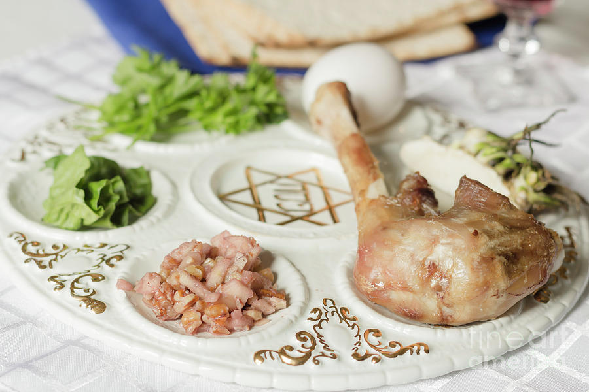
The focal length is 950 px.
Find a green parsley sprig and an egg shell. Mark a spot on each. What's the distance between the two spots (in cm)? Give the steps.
Green parsley sprig: at (185, 100), depth ≈ 54.1 cm
Egg shell: at (361, 81), depth ≈ 52.4 cm
Offset across the image ≈ 10.0 cm
Depth offset = 54.1 − 52.4 = 1.7 cm
Distance = √(offset across the image² + depth offset²) = √(10.0² + 1.7²) = 10.1 cm
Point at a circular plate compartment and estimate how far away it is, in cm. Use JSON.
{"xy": [207, 339], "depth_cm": 36.8}
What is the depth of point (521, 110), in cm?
61.0
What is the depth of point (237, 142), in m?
0.521
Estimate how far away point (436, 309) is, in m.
0.376
